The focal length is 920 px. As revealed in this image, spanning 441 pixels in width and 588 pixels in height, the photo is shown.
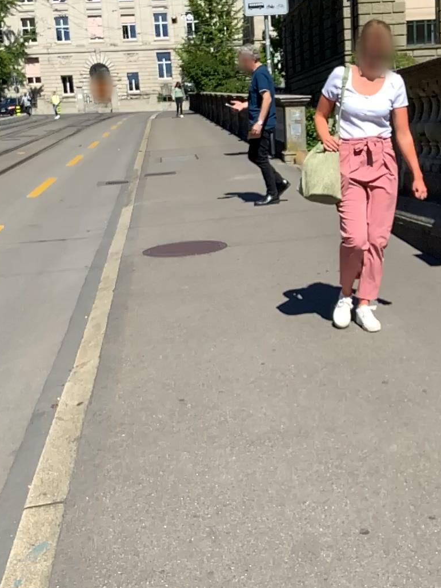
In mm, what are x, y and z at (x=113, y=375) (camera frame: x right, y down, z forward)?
(-524, 403, 4535)

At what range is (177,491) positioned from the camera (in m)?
3.21

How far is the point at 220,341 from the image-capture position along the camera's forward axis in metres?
4.94

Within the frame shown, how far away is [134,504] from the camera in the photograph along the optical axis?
316 cm

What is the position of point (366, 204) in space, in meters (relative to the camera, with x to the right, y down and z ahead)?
(0.77, -0.47, 4.83)

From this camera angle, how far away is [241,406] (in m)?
3.99

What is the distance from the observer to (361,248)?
193 inches

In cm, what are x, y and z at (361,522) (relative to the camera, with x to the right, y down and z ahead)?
(44, 72, 286)

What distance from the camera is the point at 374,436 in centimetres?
352

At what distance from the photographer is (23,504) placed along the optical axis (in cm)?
327

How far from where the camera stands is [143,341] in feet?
16.5

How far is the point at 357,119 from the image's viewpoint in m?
4.81
